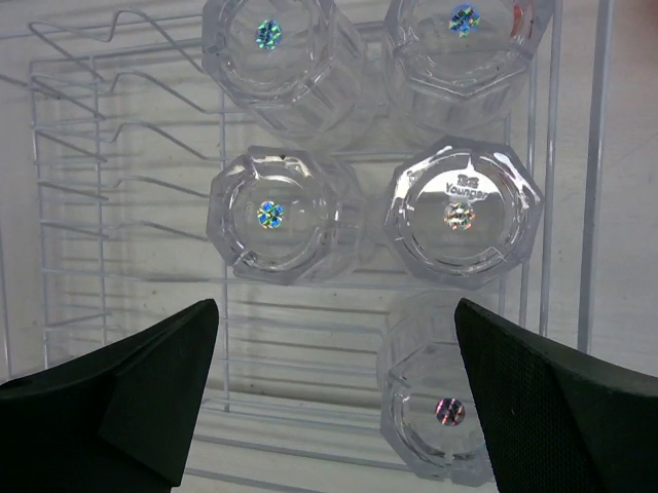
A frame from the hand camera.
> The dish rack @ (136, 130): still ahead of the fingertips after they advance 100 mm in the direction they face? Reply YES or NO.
YES
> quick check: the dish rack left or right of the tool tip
My answer: left.
